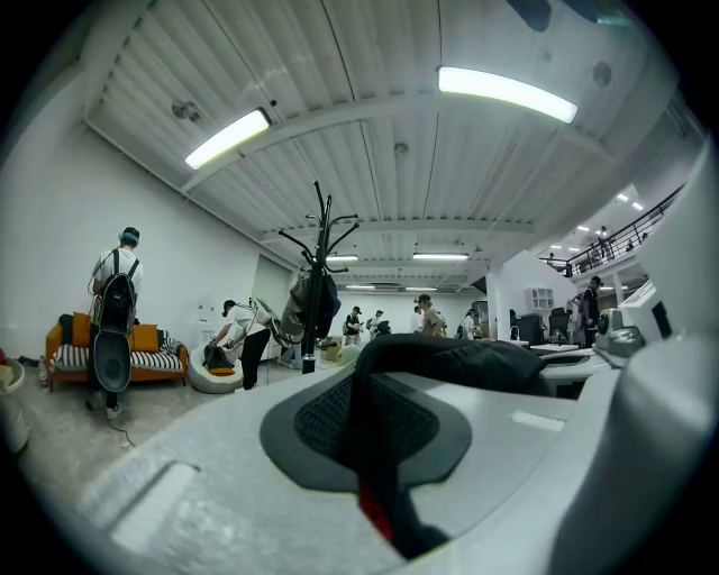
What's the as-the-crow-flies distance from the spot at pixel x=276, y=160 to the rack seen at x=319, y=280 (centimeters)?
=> 197.6 cm
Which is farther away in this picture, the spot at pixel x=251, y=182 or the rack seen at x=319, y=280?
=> The spot at pixel x=251, y=182
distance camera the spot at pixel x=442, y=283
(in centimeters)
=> 446.9 cm
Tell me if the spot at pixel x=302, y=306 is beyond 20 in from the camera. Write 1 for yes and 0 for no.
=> 1
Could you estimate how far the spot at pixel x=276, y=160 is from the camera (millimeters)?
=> 1677 mm
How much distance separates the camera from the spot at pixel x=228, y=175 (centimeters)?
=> 180.2 cm
